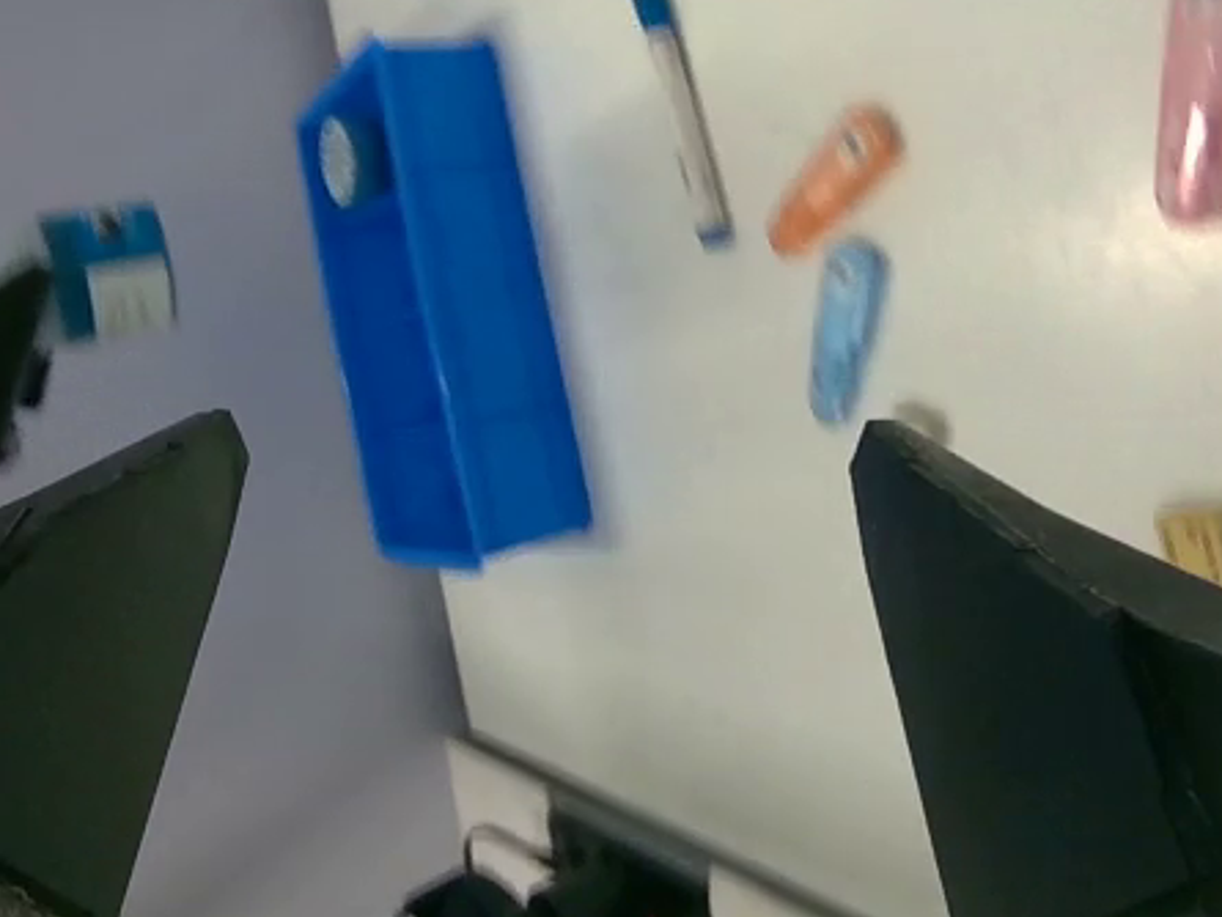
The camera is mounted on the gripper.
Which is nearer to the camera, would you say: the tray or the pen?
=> The pen.
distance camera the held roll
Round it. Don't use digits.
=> Forty-nine centimetres.
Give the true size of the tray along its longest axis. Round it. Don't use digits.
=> Thirty-three centimetres.
